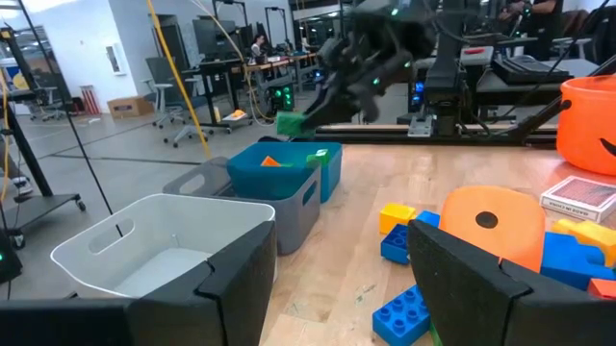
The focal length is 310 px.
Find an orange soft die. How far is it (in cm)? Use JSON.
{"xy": [493, 216], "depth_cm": 26.6}
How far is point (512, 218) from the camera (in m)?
0.26
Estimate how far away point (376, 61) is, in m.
0.47
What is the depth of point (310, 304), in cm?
31.4
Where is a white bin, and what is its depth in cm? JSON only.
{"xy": [185, 226], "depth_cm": 40.6}
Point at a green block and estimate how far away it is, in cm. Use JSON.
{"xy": [290, 119], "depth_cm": 49.4}
